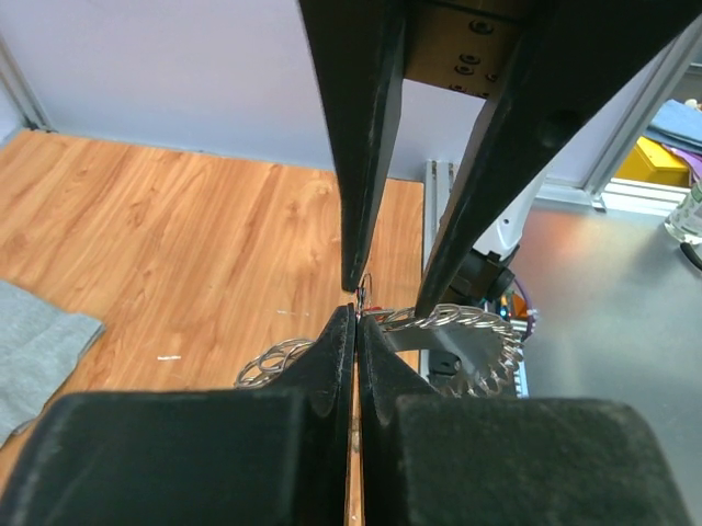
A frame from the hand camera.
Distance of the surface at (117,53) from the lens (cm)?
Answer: Roughly 67.6 cm.
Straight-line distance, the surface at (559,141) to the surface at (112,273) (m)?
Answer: Roughly 0.603 m.
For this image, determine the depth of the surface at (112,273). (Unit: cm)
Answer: Roughly 56.7 cm.
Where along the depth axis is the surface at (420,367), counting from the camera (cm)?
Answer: Roughly 52.2 cm.
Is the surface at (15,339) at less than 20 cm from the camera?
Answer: No.
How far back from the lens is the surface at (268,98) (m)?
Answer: Roughly 0.709 m.
